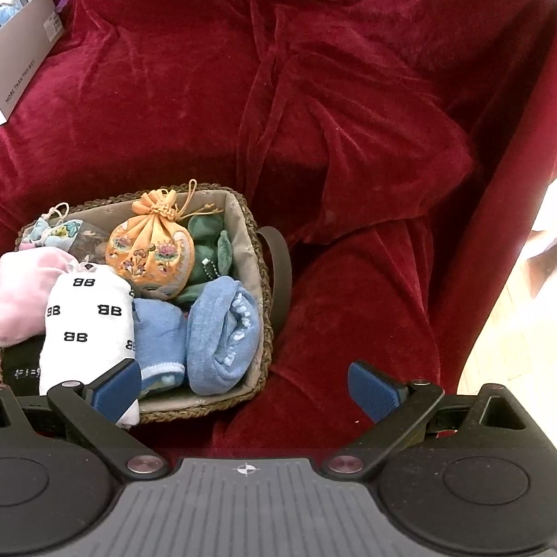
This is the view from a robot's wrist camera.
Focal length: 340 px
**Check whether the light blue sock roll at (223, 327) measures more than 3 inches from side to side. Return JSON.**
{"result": false}

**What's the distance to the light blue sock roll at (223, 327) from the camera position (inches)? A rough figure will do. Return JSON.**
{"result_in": 9}

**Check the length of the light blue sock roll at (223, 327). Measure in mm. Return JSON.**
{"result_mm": 81}

